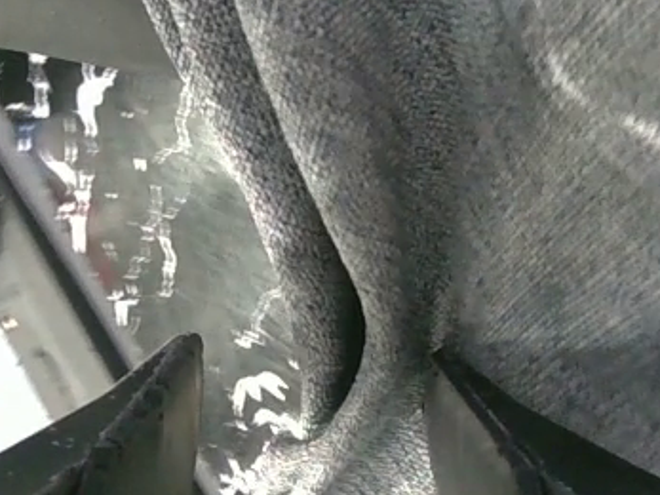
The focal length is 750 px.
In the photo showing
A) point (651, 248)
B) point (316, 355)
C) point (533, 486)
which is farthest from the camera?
point (316, 355)

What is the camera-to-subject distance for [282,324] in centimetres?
19.7

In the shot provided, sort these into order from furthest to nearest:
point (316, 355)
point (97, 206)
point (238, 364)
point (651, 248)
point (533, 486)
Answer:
1. point (97, 206)
2. point (238, 364)
3. point (316, 355)
4. point (651, 248)
5. point (533, 486)

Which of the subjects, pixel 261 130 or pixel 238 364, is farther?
pixel 238 364

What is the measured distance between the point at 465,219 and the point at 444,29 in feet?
0.102

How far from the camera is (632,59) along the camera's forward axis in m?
0.097

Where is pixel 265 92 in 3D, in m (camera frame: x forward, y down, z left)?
(0.110, -0.023, 0.010)

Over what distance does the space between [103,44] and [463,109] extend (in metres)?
0.057

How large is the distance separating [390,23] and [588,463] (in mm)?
66

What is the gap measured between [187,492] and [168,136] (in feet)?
0.351

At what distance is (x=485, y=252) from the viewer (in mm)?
124

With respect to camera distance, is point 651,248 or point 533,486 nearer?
point 533,486

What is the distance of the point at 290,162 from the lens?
11.6 centimetres

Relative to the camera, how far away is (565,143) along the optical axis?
10.9 cm

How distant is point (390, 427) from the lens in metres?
0.145

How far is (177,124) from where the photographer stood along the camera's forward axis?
0.661 feet

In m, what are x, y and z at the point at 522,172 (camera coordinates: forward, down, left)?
(0.116, -0.012, -0.030)

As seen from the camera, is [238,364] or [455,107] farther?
[238,364]

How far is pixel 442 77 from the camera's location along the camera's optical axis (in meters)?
0.115

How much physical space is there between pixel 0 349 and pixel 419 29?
41.3 cm

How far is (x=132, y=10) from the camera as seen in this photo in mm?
110

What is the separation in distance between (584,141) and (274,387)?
131 mm

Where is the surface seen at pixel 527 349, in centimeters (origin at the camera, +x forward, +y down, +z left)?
(12.4, 1.7, -3.3)
